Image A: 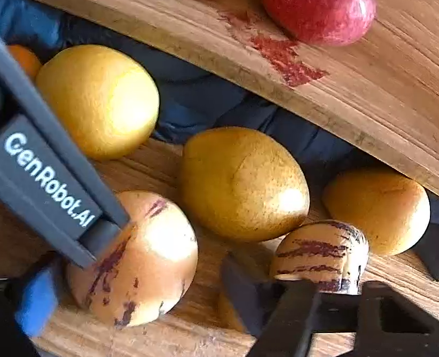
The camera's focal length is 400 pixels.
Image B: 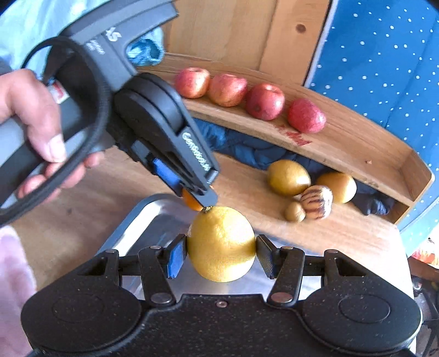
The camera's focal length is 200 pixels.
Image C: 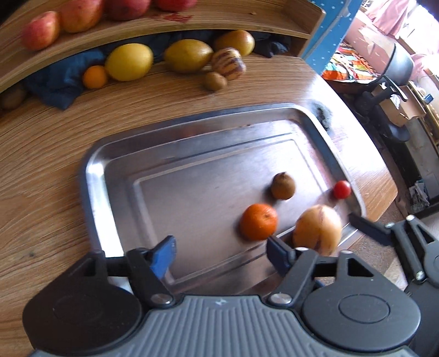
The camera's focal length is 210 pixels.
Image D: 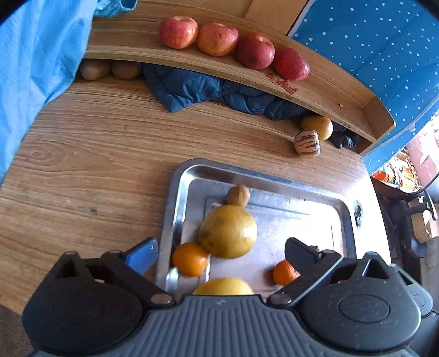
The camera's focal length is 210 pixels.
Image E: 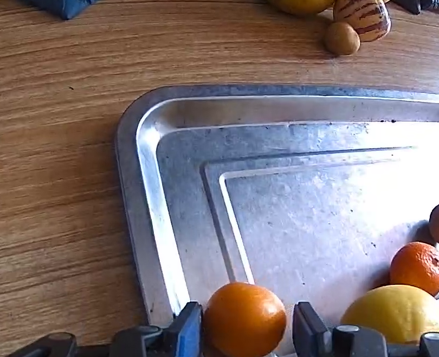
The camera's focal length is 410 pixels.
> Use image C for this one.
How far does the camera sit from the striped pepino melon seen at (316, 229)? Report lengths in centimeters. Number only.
15.7
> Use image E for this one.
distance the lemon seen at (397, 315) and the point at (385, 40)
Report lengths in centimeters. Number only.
28.6
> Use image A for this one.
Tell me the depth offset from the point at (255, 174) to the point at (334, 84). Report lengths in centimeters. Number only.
3.5
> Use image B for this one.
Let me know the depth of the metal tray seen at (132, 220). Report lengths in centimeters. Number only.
20.5
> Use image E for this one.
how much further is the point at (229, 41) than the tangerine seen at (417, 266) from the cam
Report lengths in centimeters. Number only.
8.7
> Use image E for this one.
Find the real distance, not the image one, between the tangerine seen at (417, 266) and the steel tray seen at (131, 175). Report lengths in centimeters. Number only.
15.2
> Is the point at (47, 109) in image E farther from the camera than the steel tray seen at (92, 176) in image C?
yes
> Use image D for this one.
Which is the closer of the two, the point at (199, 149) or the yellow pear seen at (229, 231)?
yellow pear seen at (229, 231)
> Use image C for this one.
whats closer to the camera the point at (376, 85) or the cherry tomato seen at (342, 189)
cherry tomato seen at (342, 189)
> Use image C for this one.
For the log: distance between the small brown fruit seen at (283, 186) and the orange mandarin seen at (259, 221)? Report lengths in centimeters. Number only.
4.9
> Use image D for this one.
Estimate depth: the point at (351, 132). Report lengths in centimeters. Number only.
38.5
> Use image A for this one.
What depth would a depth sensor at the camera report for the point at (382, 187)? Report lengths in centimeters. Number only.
21.5
